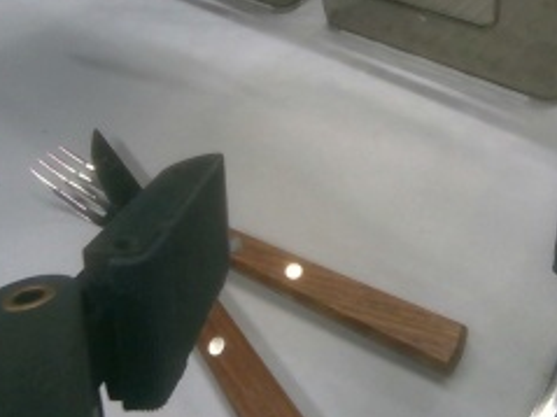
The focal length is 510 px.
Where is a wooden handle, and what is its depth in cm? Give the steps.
Pixel: (392, 320)
Opposite edges: (335, 320), (353, 280)
Span in pixels = √((353 - 335)² + (320 - 280)²) = 44 px
Physical span ≈ 1.5 cm
Distance from the camera = focal length · physical span / span in pixels = 510 · 1.5 / 44 = 17.4 cm
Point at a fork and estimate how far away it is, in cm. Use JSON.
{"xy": [231, 371], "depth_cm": 15.8}
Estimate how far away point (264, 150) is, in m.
0.24
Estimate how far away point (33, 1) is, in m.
0.40
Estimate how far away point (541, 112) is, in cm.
23.2
